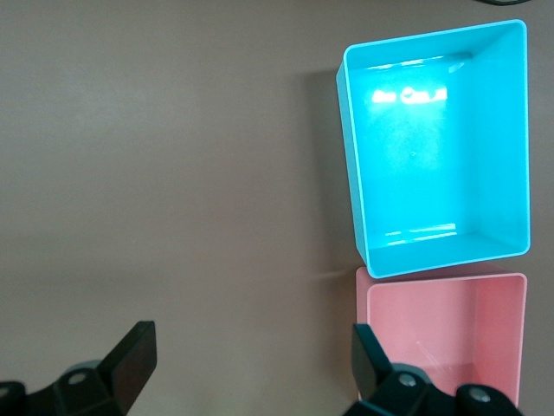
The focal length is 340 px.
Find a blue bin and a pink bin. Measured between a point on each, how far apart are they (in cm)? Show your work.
Blue bin: at (434, 103), depth ~ 53.9 cm
Pink bin: at (451, 321), depth ~ 59.6 cm
Difference in the image plane ~ 37.6 cm
Depth difference = 59.6 - 53.9 = 5.7 cm
Straight-line distance = sqrt(difference in the image plane**2 + depth difference**2) = sqrt(37.6**2 + 5.7**2) = 38.0 cm
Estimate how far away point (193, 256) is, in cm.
56.5
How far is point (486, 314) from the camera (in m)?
0.57
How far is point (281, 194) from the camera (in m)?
0.56
